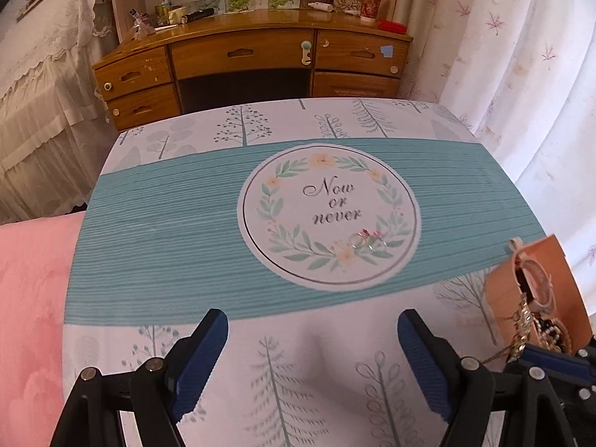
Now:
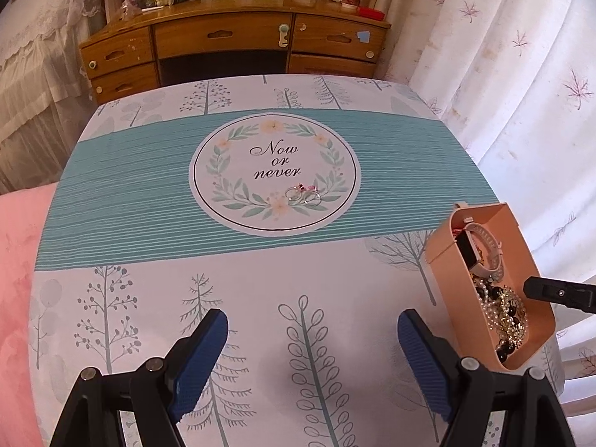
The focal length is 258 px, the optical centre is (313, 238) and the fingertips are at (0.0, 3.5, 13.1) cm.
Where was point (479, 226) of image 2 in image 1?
[531, 261]
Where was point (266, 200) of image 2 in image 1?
[330, 249]
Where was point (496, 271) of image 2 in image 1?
[547, 304]
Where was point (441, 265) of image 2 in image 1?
[502, 307]
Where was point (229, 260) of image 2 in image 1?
[299, 320]
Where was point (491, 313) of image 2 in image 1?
[541, 345]
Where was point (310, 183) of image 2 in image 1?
[373, 227]
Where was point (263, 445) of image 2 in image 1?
out of view
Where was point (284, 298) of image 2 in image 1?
[361, 356]
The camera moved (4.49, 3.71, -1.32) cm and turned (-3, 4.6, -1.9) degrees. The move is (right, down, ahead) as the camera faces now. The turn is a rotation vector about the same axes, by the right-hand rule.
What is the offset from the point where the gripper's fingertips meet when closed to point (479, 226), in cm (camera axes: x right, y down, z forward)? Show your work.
In image 1: (531, 261)
Lens distortion: too large to triangulate
Estimated depth: about 26.0 cm
Right of the camera: about 19.7 cm
Down from the camera: about -1.5 cm
Offset = (right, down, depth) - fingertips = (19.7, -1.5, 26.0) - (0.0, 3.5, 13.1) = (19.7, -5.0, 12.9) cm
Between the fingers? no
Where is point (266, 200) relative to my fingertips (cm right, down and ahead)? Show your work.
In image 1: (330, 249)
Lens distortion: small
With the camera's turn undone = (330, 249) rotated by (3, -4.6, 1.9) degrees = (309, 236)
Disparity in x = 309 - 266 = 43 px
Pixels from centre = 309 - 313 = -4 px
Depth = (focal length * move right - pixels from centre * move ahead) / disparity = (258 * 4.49 - (-4) * (-1.32)) / 43 = (1158.42 - 5.28) / 43 = 1153.14 / 43 = 26.8 cm
Right of the camera: about -5.0 cm
Down from the camera: about -4.0 cm
Offset = (right, down, depth) - fingertips = (-5.0, -4.0, 26.8) - (0.0, 3.5, 13.1) = (-5.0, -7.5, 13.7) cm
Between the fingers? no
